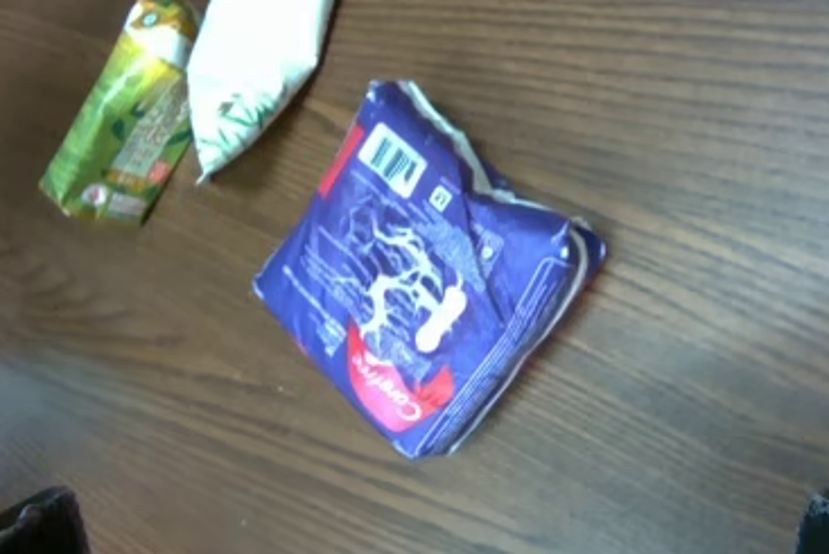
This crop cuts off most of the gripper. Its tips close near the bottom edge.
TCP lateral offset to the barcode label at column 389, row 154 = 2.2 cm left
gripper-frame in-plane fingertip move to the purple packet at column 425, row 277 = 0.6 cm left, 6.5 cm down
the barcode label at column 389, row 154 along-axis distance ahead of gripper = 24.3 cm
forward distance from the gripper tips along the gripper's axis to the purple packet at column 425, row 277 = 21.0 cm
